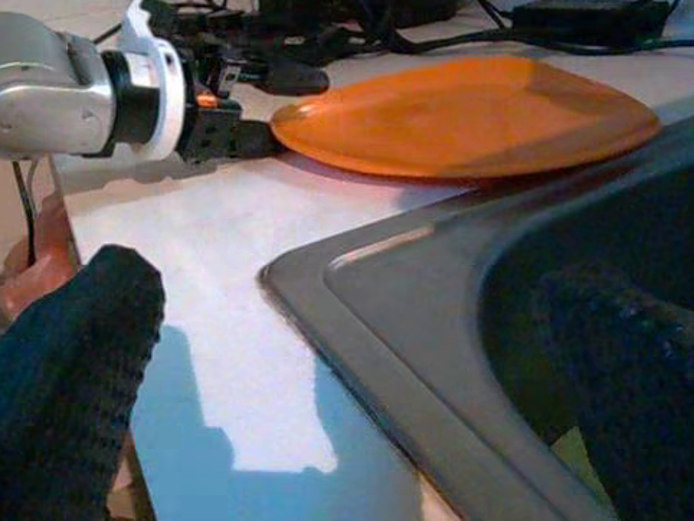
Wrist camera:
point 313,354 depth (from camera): 21.8 centimetres.
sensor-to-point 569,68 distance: 49.3 centimetres.
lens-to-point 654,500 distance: 7.5 centimetres.
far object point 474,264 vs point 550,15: Point 550,15.
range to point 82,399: 7.0 centimetres.
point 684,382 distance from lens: 6.9 centimetres.
